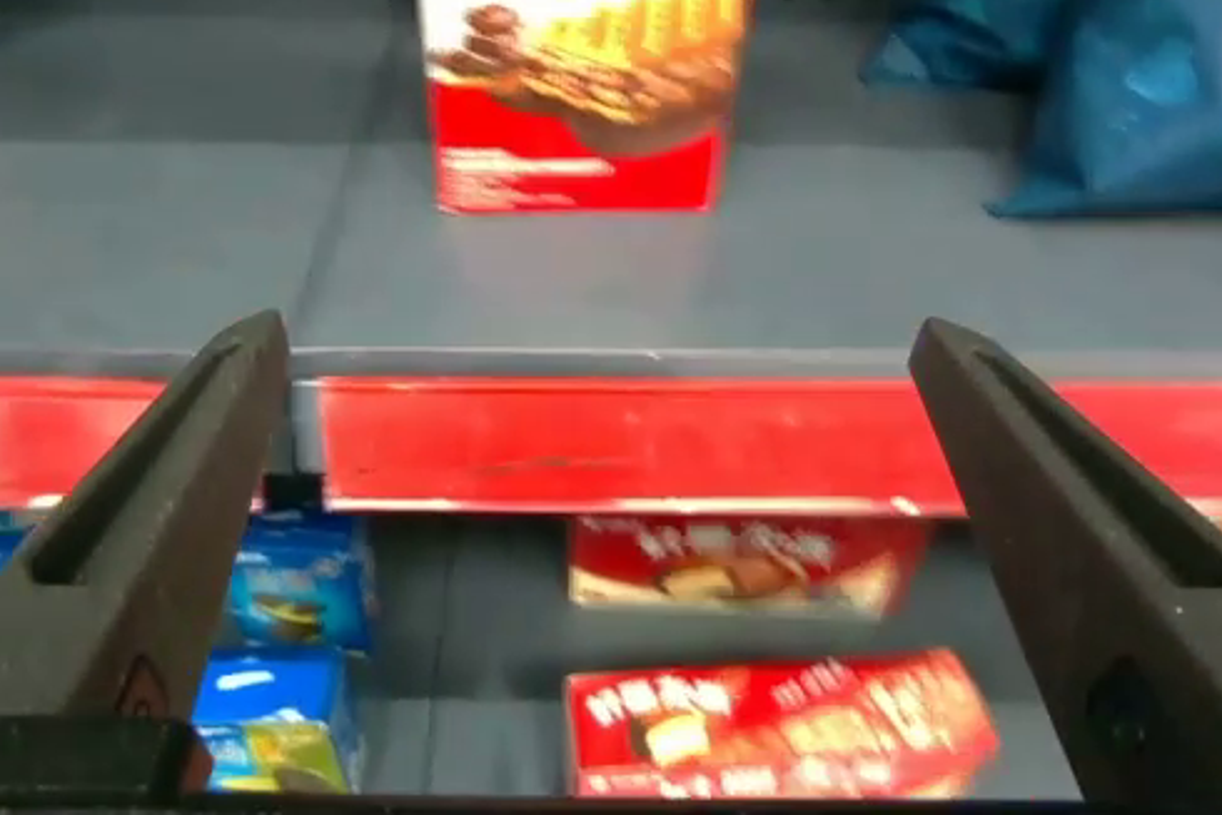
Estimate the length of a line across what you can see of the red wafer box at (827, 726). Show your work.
Actual size ≈ 25.6 cm
Opposite edges: (573, 734), (992, 722)
Size in pixels = √((992 - 573)² + (734 - 722)²) = 419 px
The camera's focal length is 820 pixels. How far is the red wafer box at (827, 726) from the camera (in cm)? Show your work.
Distance = focal length × actual size / size in pixels = 820 × 25.6 / 419 = 50.1 cm
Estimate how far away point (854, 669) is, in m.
0.522
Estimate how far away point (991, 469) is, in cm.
10.5
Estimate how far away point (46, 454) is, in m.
0.245
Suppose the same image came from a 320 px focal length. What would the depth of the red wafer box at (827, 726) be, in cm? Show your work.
Distance = focal length × actual size / size in pixels = 320 × 25.6 / 419 = 19.6 cm
